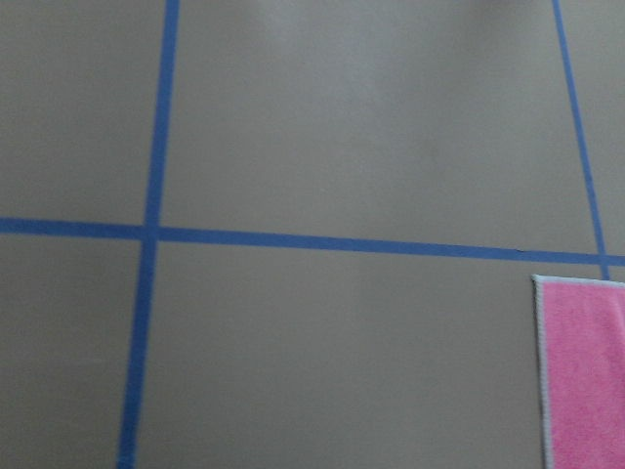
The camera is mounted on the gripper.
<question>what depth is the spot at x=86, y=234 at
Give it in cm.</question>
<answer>26.8 cm</answer>
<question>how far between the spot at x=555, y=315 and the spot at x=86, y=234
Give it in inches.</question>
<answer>14.7 in</answer>
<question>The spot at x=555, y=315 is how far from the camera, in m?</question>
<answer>0.393 m</answer>
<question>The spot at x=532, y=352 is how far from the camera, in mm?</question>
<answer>376 mm</answer>
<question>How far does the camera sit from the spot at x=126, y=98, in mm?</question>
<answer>293 mm</answer>
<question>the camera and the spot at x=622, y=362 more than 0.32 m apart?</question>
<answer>yep</answer>
